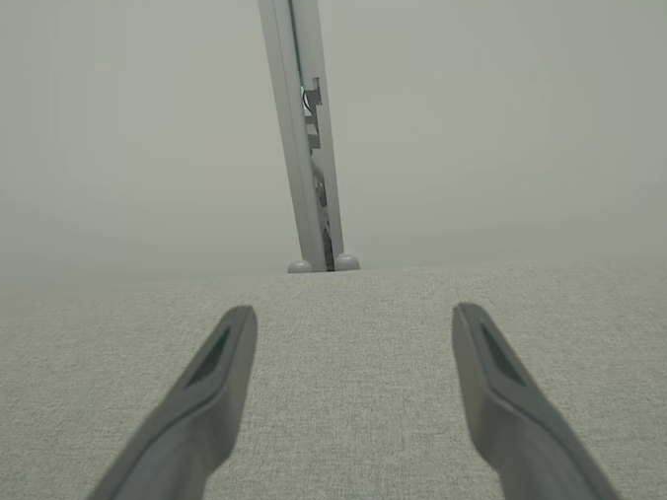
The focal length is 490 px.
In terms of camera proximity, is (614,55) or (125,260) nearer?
(614,55)

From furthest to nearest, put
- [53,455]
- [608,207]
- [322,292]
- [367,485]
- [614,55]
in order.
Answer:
[608,207] > [614,55] > [322,292] > [53,455] > [367,485]

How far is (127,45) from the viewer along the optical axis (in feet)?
2.120

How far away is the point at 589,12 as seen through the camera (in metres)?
0.589

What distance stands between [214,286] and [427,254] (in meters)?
0.397

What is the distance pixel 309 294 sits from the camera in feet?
1.376

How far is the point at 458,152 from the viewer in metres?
0.680

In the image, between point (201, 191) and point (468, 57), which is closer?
point (468, 57)

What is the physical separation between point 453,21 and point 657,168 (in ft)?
1.143

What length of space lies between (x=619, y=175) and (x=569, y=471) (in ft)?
2.361

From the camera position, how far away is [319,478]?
0.235 meters

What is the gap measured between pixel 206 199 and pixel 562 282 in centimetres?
51.7

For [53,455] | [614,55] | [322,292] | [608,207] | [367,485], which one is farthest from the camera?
[608,207]

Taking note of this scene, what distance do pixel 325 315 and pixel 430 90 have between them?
397mm

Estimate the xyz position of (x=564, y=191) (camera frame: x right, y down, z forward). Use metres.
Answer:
(0.329, -0.083, 0.690)

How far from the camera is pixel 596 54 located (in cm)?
60.8

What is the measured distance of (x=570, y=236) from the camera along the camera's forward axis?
71.8 cm

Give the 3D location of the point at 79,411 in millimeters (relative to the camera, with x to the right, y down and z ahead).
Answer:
(-157, 100, 296)

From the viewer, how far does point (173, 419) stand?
0.074 meters

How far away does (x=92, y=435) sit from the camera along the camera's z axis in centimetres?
27.7

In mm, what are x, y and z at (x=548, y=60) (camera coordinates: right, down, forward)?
(270, -239, 617)

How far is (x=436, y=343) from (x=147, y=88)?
1.785 ft

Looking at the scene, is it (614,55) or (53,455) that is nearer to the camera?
(53,455)
